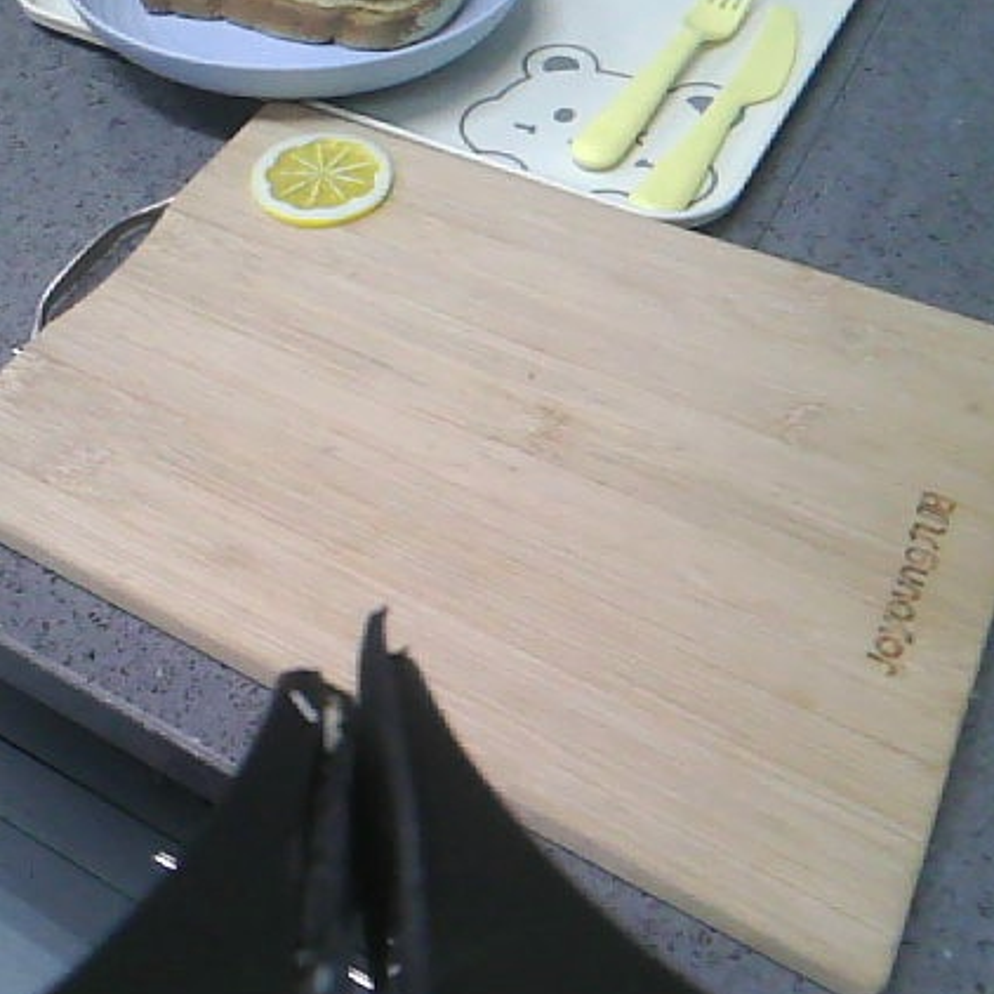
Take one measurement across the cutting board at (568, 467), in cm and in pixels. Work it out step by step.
Real span ≈ 32.1 cm
Edges: (144, 240), (971, 683)
Span in pixels = sqrt((971 - 144)^2 + (683 - 240)^2) = 938 px
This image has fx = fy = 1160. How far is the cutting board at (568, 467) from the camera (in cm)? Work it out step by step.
Distance = focal length * real span / span in pixels = 1160 * 32.1 / 938 = 39.7 cm
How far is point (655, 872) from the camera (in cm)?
30.2
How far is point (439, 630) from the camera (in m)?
0.348
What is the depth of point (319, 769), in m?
0.091
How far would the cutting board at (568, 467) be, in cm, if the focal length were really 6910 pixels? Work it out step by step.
Distance = focal length * real span / span in pixels = 6910 * 32.1 / 938 = 236.5 cm
